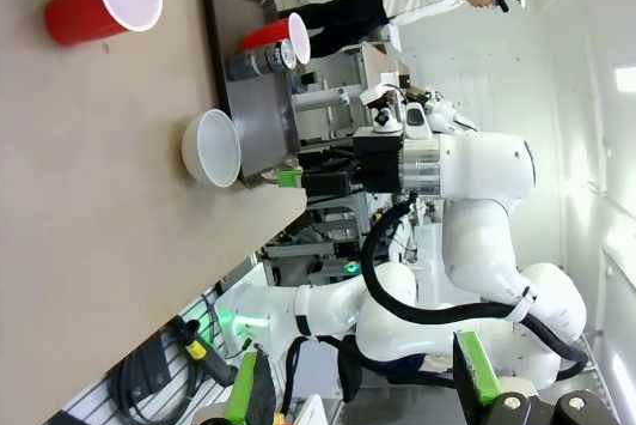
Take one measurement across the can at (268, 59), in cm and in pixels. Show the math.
True span ≈ 12.3 cm
Opposite edges: (227, 71), (294, 53)
Span in pixels = √((294 − 227)² + (71 − 53)²) = 69 px
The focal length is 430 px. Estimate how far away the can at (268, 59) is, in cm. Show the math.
Depth = focal length × true span ÷ span in pixels = 430 × 12.3 ÷ 69 = 76.7 cm
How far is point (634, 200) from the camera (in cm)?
266.9
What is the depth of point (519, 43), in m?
4.02
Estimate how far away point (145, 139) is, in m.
0.59
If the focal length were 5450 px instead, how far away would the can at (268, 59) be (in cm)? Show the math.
Depth = focal length × true span ÷ span in pixels = 5450 × 12.3 ÷ 69 = 971.5 cm
